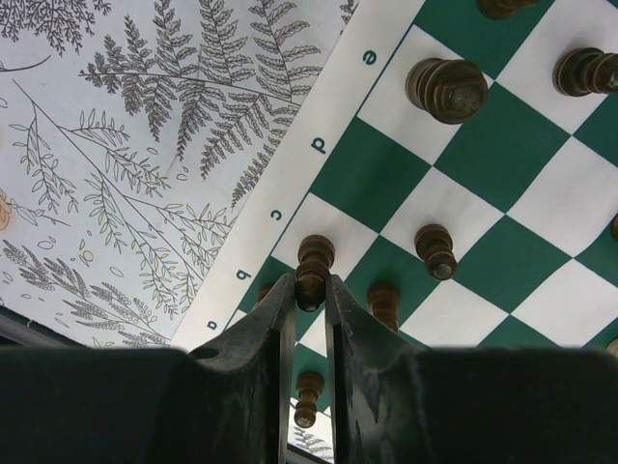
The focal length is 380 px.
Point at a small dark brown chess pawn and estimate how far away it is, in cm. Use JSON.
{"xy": [586, 72], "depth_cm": 11.9}
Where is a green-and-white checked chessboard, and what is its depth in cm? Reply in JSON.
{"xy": [519, 181], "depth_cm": 15.1}
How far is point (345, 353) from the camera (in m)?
0.07
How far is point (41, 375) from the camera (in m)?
0.03
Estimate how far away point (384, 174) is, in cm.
15.7
